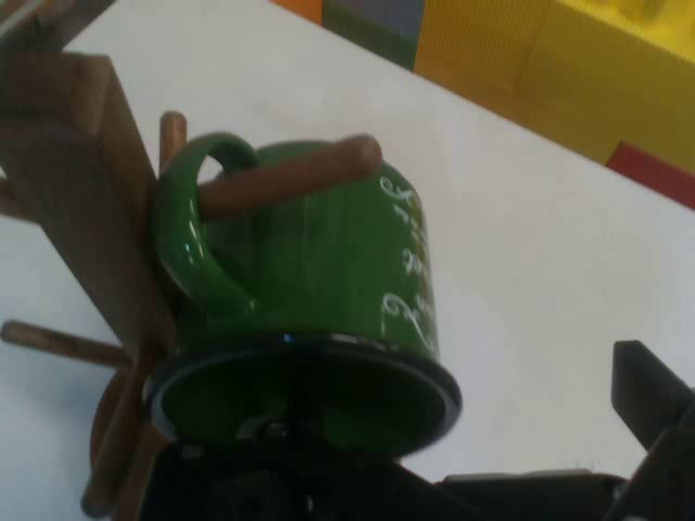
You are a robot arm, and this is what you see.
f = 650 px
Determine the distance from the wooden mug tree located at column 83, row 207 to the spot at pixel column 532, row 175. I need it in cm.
They're about 43.6 centimeters apart.
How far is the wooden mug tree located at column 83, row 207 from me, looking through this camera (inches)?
It's 5.8 inches away.
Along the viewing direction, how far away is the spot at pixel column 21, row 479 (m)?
Close to 0.391 meters.
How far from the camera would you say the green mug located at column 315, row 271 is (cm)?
Roughly 16.7 centimeters.
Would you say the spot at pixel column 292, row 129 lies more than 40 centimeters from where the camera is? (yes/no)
Yes
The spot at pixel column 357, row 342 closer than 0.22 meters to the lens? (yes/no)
Yes
